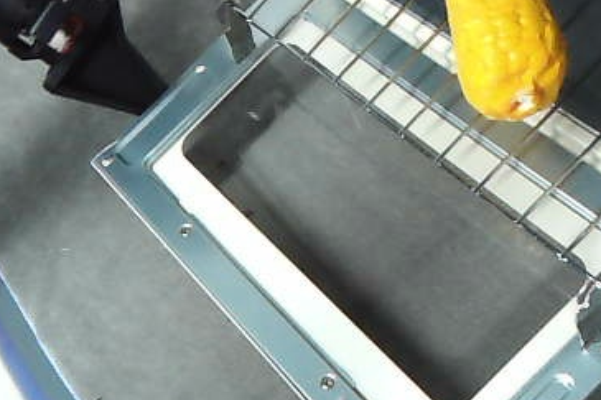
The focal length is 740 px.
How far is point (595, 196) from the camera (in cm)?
31.9
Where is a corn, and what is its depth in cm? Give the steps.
Position in the image: (511, 50)
Edges: (450, 24), (546, 2)
Size in the image = √((546 - 450)² + (24 - 2)²) = 98 px
Actual size ≈ 3.8 cm
Depth = focal length · actual size / size in the image = 740 · 3.8 / 98 = 28.7 cm
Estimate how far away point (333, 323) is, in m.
0.340
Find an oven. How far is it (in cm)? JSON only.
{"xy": [442, 270], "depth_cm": 37.6}
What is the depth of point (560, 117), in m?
0.331
